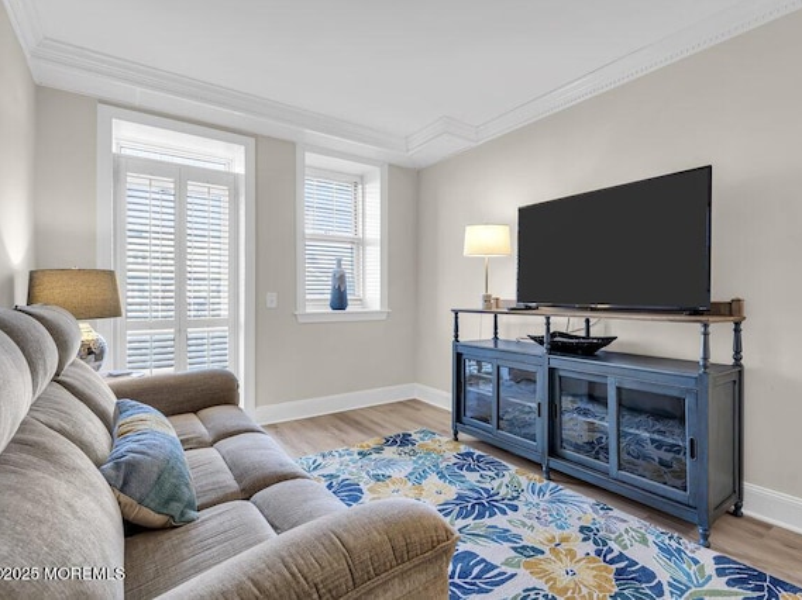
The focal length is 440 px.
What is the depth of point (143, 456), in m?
1.17
